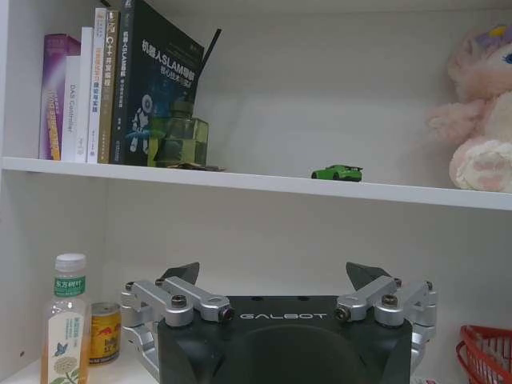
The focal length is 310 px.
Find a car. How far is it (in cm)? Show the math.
Position in the image: (336, 171)
Opposite edges: (314, 171), (362, 174)
Span in the image = √((362 - 314)² + (174 - 171)²) = 48 px
True span ≈ 7.1 cm
Depth = focal length × true span / span in the image = 310 × 7.1 / 48 = 45.9 cm
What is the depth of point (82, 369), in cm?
47.1
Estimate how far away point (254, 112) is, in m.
0.62
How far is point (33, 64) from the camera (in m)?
0.49
